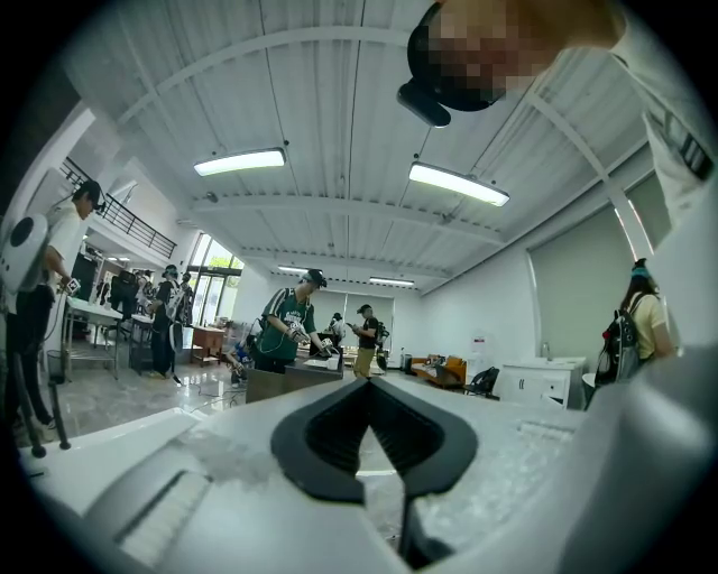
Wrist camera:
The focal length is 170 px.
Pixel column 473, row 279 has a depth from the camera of 3.18 m.
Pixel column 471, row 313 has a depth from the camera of 3.13 m.
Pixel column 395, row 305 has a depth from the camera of 5.19 m.
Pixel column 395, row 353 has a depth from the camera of 4.95 m.
